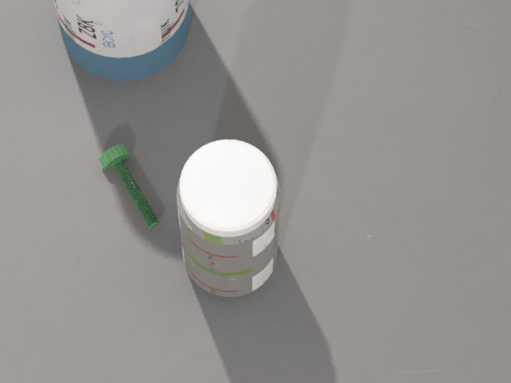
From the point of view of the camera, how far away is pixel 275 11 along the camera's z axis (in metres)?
1.287

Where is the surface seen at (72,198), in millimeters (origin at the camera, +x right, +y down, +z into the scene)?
(-119, 4, 1245)

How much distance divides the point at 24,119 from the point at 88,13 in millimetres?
118

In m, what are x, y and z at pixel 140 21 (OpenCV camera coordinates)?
(-0.071, -0.105, 1.184)

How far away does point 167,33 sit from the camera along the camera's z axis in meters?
1.228

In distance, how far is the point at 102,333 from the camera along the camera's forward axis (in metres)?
1.216

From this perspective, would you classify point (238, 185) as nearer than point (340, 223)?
Yes

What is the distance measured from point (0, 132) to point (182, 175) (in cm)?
20.3

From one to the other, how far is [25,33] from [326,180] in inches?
8.89

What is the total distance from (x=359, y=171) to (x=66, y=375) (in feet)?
0.760

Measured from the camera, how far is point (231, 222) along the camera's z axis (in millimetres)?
1092

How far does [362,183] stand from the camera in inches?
49.17

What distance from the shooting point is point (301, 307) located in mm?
1222

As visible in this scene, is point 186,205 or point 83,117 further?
point 83,117

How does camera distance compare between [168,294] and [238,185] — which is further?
[168,294]

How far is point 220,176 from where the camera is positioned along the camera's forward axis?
3.612 ft

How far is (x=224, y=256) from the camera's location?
44.58 inches
